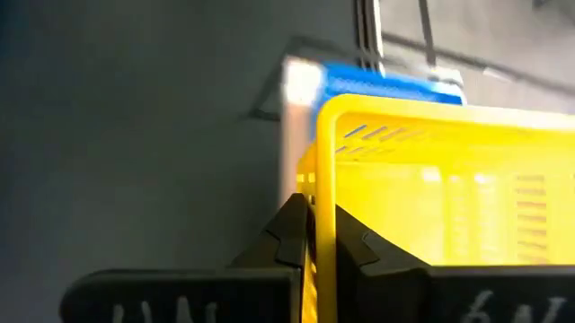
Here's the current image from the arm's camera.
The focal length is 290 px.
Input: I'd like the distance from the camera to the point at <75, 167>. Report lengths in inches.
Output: 13.1 in
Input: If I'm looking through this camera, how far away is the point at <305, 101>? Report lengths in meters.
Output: 0.289 m
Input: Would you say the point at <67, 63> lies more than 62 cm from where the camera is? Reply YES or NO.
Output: NO
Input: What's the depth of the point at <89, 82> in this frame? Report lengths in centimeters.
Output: 36.1 cm
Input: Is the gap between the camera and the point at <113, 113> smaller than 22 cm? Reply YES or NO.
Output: NO
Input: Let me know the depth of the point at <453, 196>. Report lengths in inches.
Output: 6.8 in
